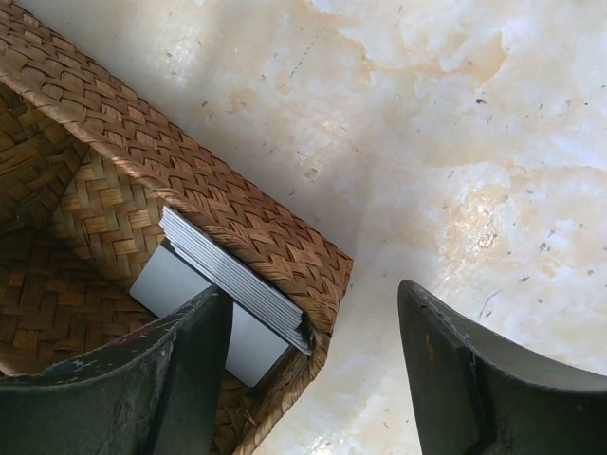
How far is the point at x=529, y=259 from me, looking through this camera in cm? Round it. 19 cm
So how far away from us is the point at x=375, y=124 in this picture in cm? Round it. 19 cm
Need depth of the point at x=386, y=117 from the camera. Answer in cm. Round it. 19 cm
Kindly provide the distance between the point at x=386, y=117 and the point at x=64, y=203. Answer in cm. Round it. 17 cm
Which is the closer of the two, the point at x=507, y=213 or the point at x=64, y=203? the point at x=507, y=213
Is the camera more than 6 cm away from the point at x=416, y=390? yes
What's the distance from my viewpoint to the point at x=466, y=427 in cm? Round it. 8 cm
